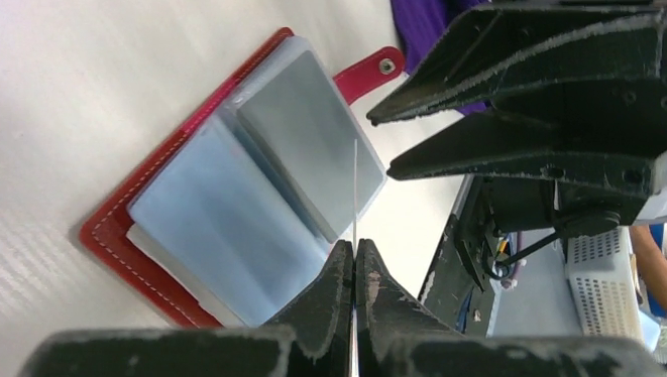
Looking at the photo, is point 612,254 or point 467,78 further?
point 612,254

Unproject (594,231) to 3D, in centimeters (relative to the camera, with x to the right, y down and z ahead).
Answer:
(23.7, 3.9, 37.9)

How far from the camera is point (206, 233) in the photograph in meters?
0.170

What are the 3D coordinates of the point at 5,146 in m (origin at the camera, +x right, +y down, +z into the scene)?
(-0.096, -0.012, 0.133)

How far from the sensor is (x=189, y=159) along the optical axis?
0.170 metres

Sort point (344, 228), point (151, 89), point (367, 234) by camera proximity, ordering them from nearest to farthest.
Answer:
point (151, 89) < point (344, 228) < point (367, 234)

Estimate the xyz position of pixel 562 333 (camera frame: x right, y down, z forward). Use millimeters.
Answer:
(371, 235, 677)

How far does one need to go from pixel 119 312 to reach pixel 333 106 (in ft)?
0.465

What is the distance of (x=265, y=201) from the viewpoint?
199 mm

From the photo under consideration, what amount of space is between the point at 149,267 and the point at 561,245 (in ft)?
2.595

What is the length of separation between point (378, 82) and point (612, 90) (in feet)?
0.448

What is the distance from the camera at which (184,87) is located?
0.613 feet

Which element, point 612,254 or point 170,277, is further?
point 612,254

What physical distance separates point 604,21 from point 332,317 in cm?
15.5

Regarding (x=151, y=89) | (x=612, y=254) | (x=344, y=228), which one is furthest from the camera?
(x=612, y=254)

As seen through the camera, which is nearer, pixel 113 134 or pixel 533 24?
pixel 113 134

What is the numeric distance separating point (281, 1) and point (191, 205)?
14.0 centimetres

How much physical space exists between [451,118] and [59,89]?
0.357 meters

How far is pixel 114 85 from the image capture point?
16.3cm

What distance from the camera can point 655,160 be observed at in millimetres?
174

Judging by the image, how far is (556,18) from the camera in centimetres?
17.5

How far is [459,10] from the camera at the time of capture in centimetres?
45.1

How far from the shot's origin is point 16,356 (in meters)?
0.126
